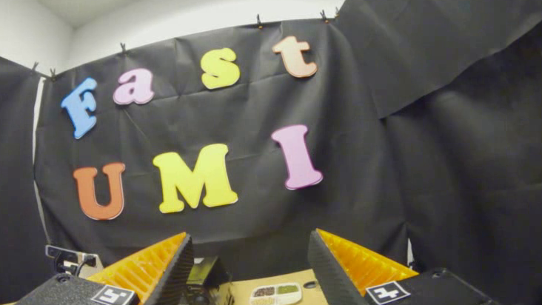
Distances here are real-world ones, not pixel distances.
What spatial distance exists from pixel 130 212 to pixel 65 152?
573mm

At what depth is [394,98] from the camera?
90.3 centimetres

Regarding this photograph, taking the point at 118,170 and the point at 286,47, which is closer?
the point at 118,170

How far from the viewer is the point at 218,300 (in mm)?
490

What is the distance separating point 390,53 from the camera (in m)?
0.845

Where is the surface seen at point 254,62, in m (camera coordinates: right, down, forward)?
(-0.079, -0.529, 1.156)

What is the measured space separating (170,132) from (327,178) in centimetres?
75.0

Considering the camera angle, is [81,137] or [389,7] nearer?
[389,7]

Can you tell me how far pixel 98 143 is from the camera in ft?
3.190

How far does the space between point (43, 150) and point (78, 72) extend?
58.8cm

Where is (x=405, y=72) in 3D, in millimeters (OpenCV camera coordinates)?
(547, -347, 791)

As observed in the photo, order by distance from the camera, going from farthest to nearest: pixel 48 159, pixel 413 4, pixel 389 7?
1. pixel 48 159
2. pixel 389 7
3. pixel 413 4

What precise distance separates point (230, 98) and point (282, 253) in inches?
32.48

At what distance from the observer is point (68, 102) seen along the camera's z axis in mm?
982

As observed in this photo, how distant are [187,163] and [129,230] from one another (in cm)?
46.0

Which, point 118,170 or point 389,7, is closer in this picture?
point 389,7

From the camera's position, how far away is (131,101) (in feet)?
3.404

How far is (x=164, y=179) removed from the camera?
0.971 metres

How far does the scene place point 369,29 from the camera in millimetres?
927

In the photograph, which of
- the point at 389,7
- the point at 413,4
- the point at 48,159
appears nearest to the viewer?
the point at 413,4

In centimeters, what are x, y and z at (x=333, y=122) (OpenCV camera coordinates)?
(29.3, -15.5, 107.4)

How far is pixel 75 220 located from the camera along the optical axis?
2.822ft

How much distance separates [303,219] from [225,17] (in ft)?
5.818
